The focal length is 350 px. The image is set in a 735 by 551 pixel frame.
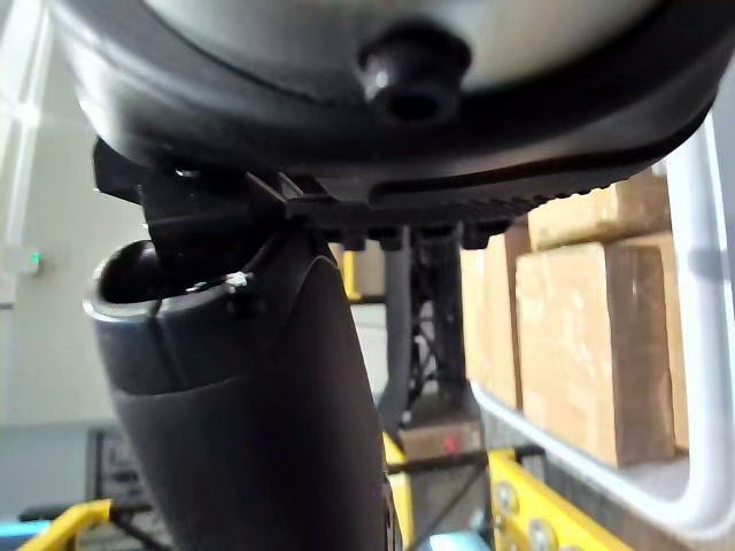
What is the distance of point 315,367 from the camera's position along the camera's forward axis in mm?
66

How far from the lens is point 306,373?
6.4cm

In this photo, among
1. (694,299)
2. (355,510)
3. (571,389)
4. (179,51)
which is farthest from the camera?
(571,389)

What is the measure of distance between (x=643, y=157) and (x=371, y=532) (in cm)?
9.4

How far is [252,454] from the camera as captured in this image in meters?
0.060

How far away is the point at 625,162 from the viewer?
0.201 ft

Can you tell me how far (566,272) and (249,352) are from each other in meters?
0.327

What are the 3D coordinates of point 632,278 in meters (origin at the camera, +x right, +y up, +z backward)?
(0.211, 0.001, -0.285)

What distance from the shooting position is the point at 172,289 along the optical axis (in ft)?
0.209

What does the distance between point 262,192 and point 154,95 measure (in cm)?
2.1

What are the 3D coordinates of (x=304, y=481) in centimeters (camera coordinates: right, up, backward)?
(-1.3, -3.8, -6.6)

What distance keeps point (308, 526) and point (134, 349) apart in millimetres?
46

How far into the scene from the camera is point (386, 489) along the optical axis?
0.298ft

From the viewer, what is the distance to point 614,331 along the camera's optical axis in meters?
0.284

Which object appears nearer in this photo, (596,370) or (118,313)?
(118,313)

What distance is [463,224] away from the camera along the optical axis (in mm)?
89

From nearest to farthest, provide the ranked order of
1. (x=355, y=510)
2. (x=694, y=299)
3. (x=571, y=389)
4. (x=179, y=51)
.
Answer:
(x=179, y=51) → (x=355, y=510) → (x=694, y=299) → (x=571, y=389)

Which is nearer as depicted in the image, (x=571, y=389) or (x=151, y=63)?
(x=151, y=63)

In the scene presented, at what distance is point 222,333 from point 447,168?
4.5 cm

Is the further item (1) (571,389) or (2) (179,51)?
(1) (571,389)

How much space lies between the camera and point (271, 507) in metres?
0.063

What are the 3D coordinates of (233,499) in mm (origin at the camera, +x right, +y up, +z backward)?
(-25, -39, -62)

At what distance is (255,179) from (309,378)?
0.123ft
